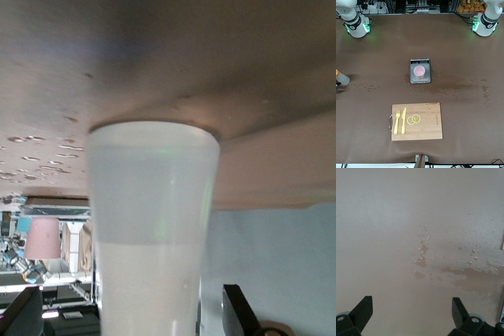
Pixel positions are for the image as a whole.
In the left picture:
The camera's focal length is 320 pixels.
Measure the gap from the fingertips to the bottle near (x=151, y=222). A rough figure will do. 5 centimetres
